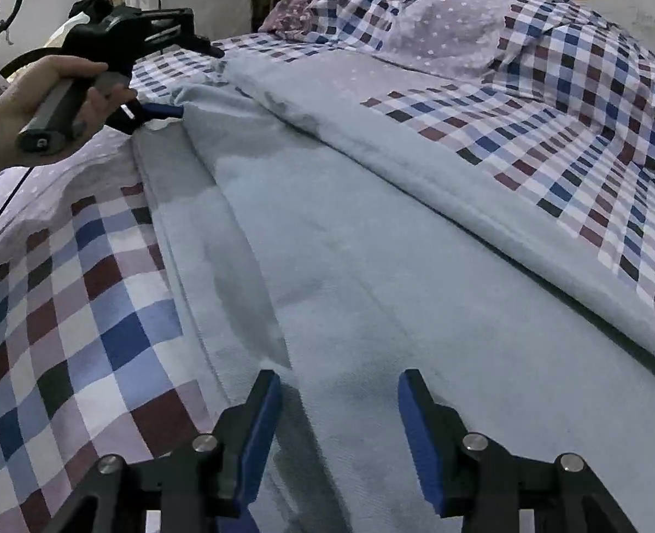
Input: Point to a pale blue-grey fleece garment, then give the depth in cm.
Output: (401, 295), 18 cm
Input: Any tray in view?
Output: no
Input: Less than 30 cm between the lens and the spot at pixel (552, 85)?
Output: no
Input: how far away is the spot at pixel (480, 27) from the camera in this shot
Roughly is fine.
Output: 45 cm
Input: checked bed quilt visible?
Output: yes
